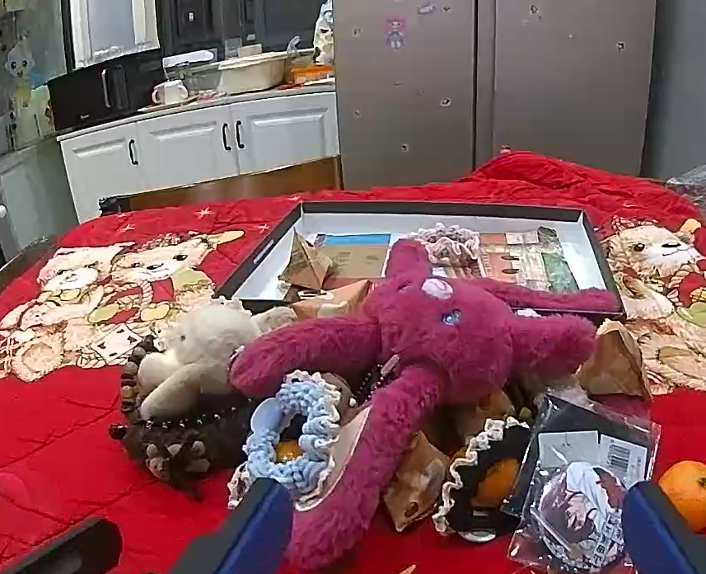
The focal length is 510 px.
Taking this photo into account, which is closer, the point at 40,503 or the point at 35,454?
the point at 40,503

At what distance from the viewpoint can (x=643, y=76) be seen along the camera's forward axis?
115.1cm

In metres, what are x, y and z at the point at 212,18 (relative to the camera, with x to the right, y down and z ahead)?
(-0.709, -1.251, 2.081)

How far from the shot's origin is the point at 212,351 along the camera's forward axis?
274mm

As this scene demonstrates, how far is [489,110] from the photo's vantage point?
129.3cm

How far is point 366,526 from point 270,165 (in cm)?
179.2

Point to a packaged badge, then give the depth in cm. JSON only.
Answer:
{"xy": [581, 501], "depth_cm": 20.0}

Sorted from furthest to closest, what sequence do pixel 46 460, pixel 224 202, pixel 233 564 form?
pixel 224 202 → pixel 46 460 → pixel 233 564

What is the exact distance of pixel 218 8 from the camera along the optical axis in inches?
80.90

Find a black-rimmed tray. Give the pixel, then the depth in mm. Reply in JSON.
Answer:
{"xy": [432, 208], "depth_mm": 518}

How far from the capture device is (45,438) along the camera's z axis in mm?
317

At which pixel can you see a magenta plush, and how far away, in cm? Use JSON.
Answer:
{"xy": [432, 336], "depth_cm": 24.4}

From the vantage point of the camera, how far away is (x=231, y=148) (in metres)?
1.84

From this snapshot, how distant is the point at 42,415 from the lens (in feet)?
1.12

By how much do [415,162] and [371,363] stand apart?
121.1cm

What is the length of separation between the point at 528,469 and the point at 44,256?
68.2 centimetres

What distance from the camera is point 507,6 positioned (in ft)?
3.75

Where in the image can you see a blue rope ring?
(301, 418)

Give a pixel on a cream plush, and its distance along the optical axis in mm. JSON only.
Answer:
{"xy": [202, 352], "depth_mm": 275}

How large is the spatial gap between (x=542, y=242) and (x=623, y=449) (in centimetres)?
29.0

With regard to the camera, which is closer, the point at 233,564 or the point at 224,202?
the point at 233,564

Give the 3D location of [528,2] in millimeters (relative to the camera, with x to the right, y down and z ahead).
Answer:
(415, -764, 1125)
